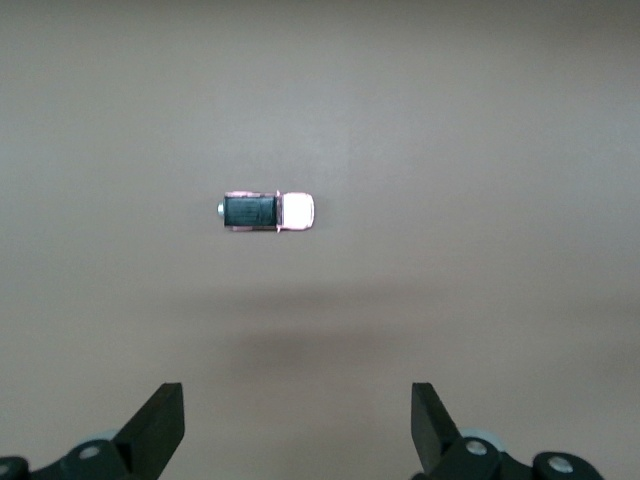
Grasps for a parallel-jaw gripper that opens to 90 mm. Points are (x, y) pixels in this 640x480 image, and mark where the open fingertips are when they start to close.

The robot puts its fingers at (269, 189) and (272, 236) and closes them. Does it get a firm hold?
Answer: Yes

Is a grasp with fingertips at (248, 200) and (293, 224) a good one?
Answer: No

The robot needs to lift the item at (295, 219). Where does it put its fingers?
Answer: [[269, 187], [271, 238]]

